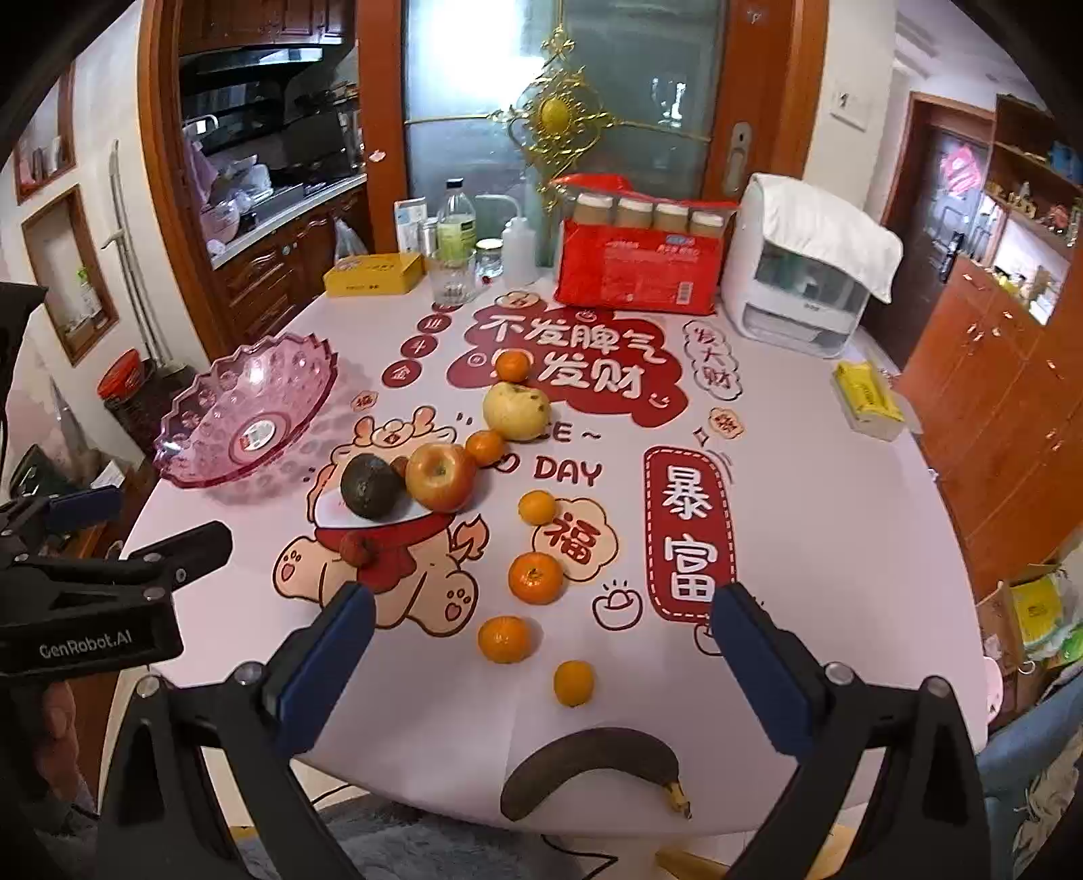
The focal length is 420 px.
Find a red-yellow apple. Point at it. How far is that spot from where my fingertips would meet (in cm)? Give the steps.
Where the fingertips would meet: pixel (546, 580), depth ≈ 12.9 cm
Red-yellow apple: pixel (442, 476), depth ≈ 36.3 cm
Forward = object depth - fingertip depth = 36.3 - 12.9 = 23.4 cm
Right of the fingertips ≈ -9.1 cm
Down from the fingertips ≈ -2.8 cm
Total distance = √(forward² + right² + down²) = √(23.4² + (-9.1)² + (-2.8)²) = 25.3 cm
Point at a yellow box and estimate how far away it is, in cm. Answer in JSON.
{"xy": [373, 275], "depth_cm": 66.0}
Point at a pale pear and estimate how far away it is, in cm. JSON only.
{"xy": [516, 410], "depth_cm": 41.7}
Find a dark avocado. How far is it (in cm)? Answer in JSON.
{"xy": [371, 486], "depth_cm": 35.2}
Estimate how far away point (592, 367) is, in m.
0.554
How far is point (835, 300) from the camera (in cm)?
54.2
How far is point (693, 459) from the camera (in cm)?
45.3
